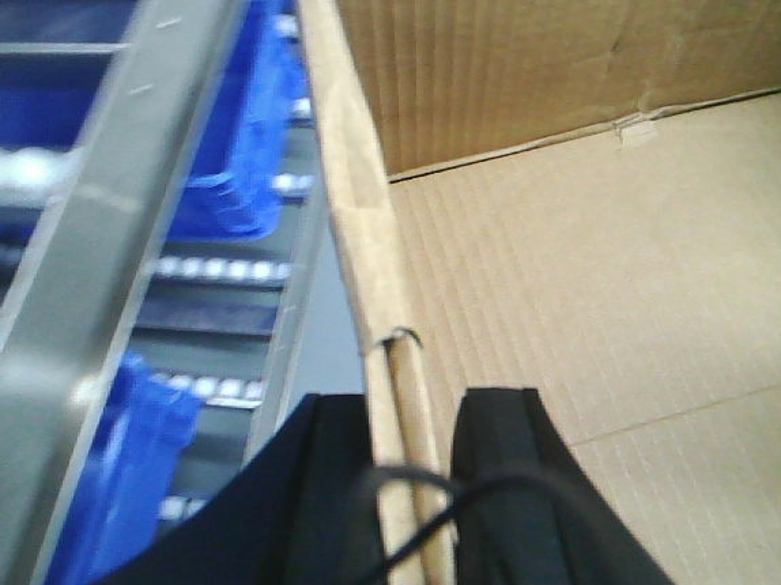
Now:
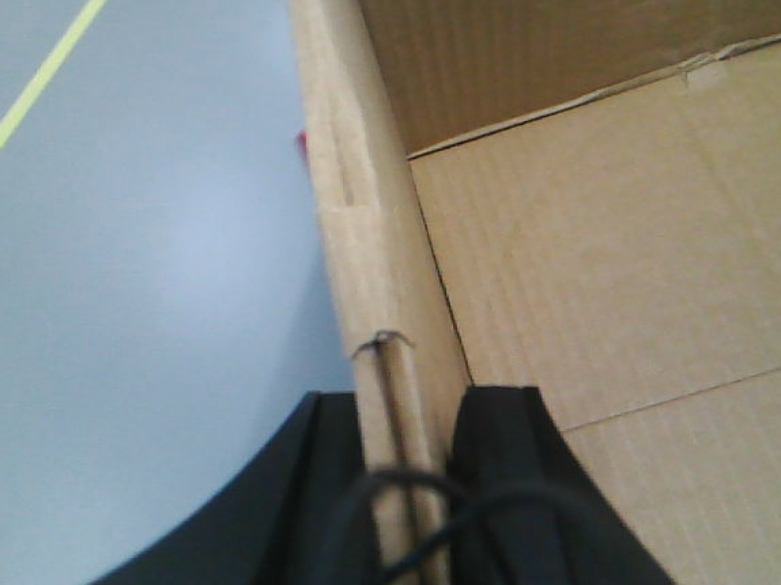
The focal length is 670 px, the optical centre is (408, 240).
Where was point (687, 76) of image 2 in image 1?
[621, 132]
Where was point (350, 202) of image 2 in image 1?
[361, 204]
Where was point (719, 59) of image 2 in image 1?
[649, 119]
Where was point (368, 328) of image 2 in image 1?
[385, 325]
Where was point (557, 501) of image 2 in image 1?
on the gripper
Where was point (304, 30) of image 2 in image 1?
[316, 40]
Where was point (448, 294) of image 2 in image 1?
hidden
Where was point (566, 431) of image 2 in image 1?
hidden
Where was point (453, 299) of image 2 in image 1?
hidden
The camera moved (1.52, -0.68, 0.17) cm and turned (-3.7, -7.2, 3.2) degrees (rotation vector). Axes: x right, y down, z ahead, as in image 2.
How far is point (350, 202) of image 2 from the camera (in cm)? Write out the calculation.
In image 1: (361, 204)
Lens distortion: small
Corrected for the turn = (361, 204) rotated by (3.7, 7.2, -3.2) degrees = (442, 161)
Parallax in x = 442 - 350 = 92 px
Pixels from centre = 442 - 408 = 34 px
Depth = (focal length * move right - pixels from centre * move ahead) / parallax = (670 * 1.52 - 34 * 0.17) / 92 = (1018.4 - 5.78) / 92 = 1012.62 / 92 = 11.0 cm
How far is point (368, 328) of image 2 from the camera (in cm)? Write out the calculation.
In image 1: (385, 325)
Lens distortion: small
Corrected for the turn = (385, 325) rotated by (3.7, 7.2, -3.2) degrees = (473, 280)
Parallax in x = 473 - 368 = 105 px
Pixels from centre = 473 - 408 = 65 px
Depth = (focal length * move right - pixels from centre * move ahead) / parallax = (670 * 1.52 - 65 * 0.17) / 105 = (1018.4 - 11.05) / 105 = 1007.35 / 105 = 9.6 cm
